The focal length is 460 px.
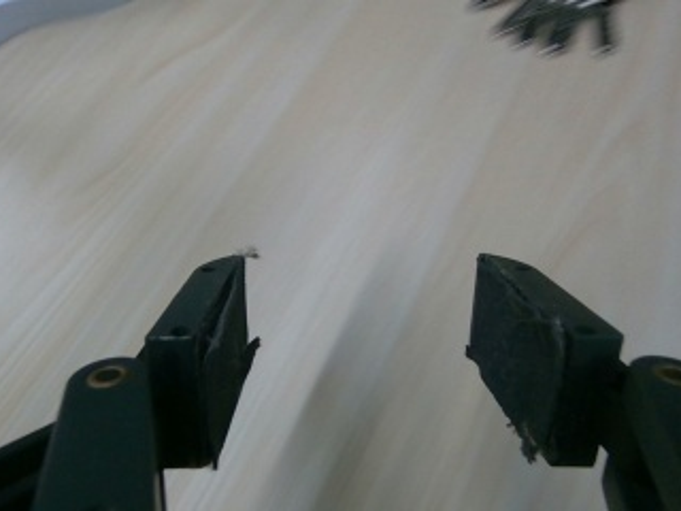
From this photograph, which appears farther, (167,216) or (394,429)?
(167,216)

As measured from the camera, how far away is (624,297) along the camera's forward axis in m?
0.152

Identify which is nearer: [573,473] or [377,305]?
[573,473]

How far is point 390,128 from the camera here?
0.616 feet

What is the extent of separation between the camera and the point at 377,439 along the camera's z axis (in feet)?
0.451

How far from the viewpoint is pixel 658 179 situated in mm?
169

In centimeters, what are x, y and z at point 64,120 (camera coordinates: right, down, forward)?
(-12.5, -6.1, 20.3)

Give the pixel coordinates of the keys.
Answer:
[554, 18]

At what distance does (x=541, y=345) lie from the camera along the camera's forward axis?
0.076m

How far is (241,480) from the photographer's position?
13.4 cm

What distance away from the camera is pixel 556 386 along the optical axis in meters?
0.073

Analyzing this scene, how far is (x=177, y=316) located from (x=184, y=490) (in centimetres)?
8.6

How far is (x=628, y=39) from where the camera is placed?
0.200 meters

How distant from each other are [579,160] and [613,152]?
0.013m

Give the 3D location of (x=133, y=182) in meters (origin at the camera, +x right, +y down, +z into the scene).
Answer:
(-0.085, -0.030, 0.185)

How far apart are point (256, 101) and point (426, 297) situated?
0.113 meters

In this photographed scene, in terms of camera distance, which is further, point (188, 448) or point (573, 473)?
point (573, 473)

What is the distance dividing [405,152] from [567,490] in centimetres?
12.4
